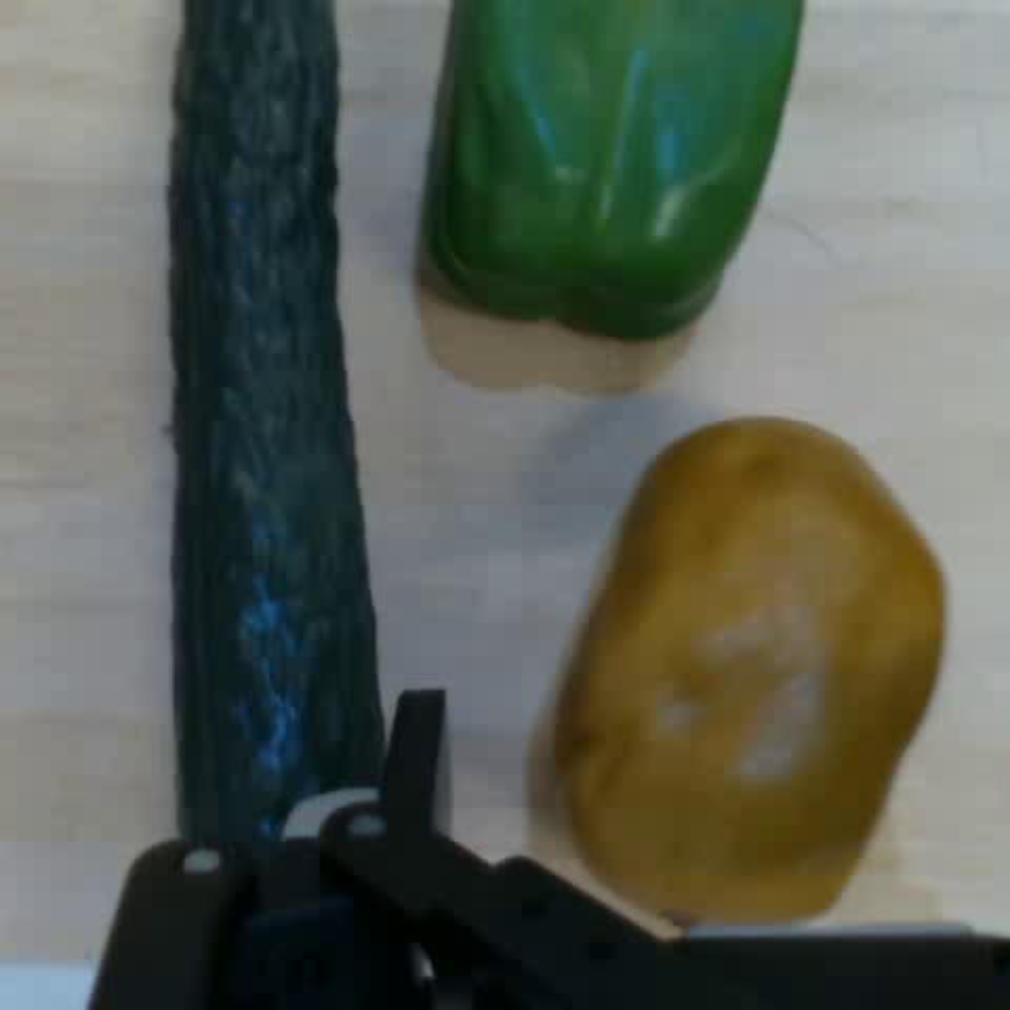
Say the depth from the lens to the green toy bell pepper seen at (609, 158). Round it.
About 23 cm
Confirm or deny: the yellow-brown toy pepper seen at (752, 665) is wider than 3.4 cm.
Yes
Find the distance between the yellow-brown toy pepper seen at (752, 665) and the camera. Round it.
About 21 cm
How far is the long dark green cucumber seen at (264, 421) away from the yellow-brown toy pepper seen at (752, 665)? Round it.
About 10 cm
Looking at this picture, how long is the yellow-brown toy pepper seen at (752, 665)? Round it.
About 9 cm
